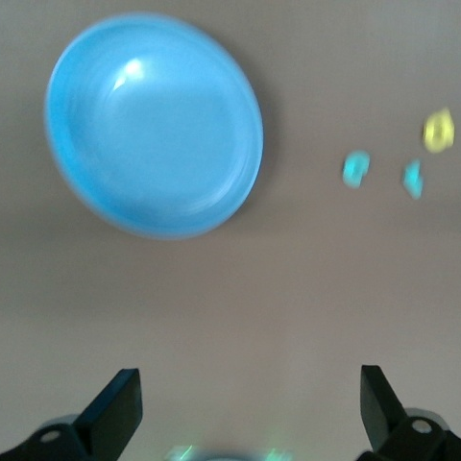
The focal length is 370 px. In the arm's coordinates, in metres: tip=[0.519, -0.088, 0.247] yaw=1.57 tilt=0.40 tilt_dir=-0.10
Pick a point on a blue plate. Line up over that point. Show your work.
Blue plate: pixel (153, 115)
Going straight down, the gripper lands at: (274, 182)
Gap right in the picture ≈ -0.113 m
Gap up in the picture ≈ 0.069 m
Picture right, in the arm's axes = (cos(yaw), sin(yaw)) = (cos(1.57), sin(1.57)) = (0.001, 1.000)
Picture up, in the arm's axes = (-sin(yaw), cos(yaw)) = (-1.000, 0.001)
Move = gap right · picture right + gap up · picture up = -0.113 · (0.001, 1.000) + 0.069 · (-1.000, 0.001) = (-0.069, -0.113) m
Target = tip + move = (0.519, -0.088) + (-0.069, -0.113) = (0.450, -0.201) m
Length of the move = √((-0.069)² + (-0.113)²) = 0.132 m
Lined up to begin with (within 0.02 m)? 0.132 ≥ 0.02, so no
